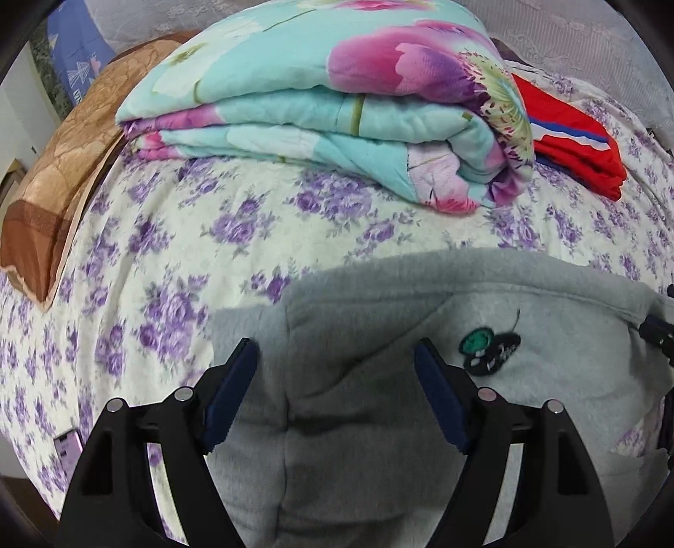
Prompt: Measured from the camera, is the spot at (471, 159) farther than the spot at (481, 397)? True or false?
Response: true

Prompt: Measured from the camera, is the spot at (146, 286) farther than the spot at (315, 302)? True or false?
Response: true

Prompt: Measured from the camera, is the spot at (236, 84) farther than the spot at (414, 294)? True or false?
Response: true

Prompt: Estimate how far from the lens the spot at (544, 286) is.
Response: Seen from the camera, the spot at (544, 286) lies at a depth of 4.7 inches.

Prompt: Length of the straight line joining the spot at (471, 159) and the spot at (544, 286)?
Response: The vector from the spot at (471, 159) to the spot at (544, 286) has a length of 3.9 inches.

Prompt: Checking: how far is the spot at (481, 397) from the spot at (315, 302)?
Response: Measured in 3D, the distance from the spot at (481, 397) to the spot at (315, 302) is 3.3 inches.

